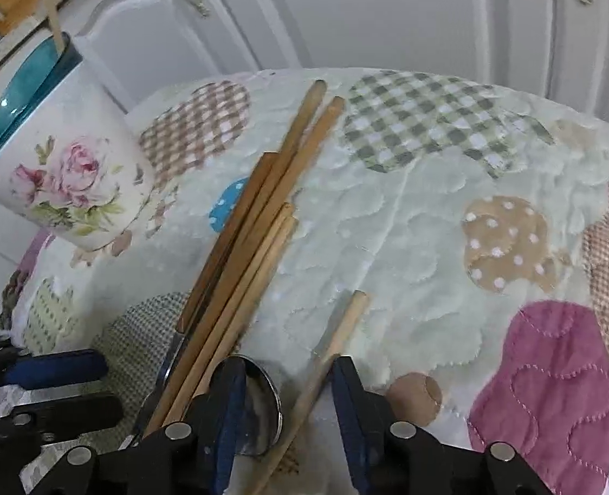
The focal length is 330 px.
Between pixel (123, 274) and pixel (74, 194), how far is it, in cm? 6.2 centimetres
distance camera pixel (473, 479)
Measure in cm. 5.8 centimetres
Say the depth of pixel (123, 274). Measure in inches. 7.5 inches
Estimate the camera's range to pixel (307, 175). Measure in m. 0.180 metres
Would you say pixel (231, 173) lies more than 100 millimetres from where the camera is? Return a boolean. true
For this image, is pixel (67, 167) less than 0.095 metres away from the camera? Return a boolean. false
